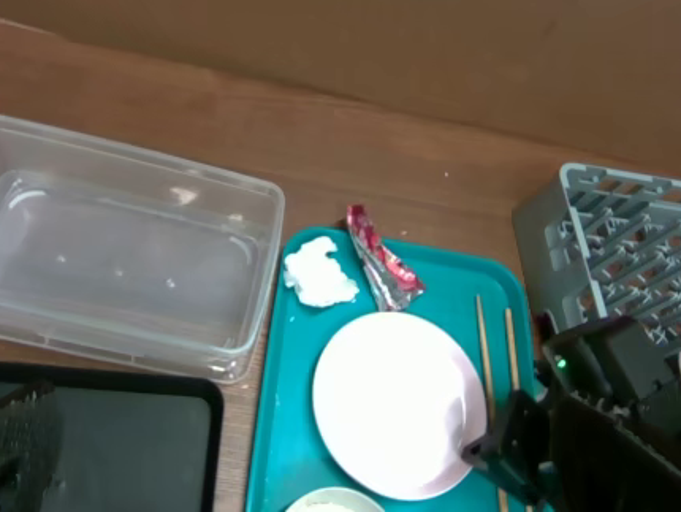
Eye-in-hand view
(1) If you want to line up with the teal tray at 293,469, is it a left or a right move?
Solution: left
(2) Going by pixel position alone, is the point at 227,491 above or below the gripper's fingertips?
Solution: The point at 227,491 appears below the gripper's fingertips in the image.
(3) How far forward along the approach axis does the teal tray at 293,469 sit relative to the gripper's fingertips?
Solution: 269 mm in the pointing direction.
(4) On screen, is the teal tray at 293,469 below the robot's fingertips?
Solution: Yes.
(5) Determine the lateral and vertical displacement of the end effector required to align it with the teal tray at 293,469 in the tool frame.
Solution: Shift 16 mm to the left and 352 mm down.
